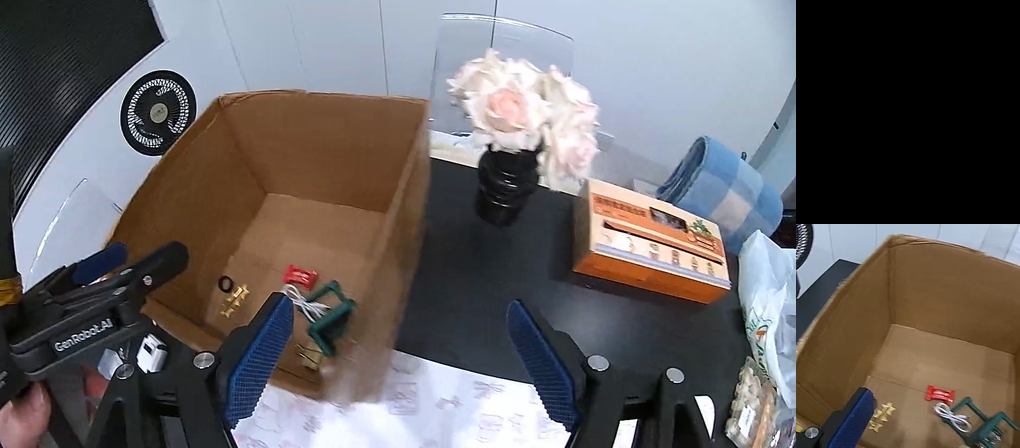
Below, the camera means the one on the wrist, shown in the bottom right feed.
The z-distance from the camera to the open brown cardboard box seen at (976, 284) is 0.304 m.
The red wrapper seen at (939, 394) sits 0.341 m from the camera.
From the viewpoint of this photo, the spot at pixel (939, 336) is 0.429 m away.
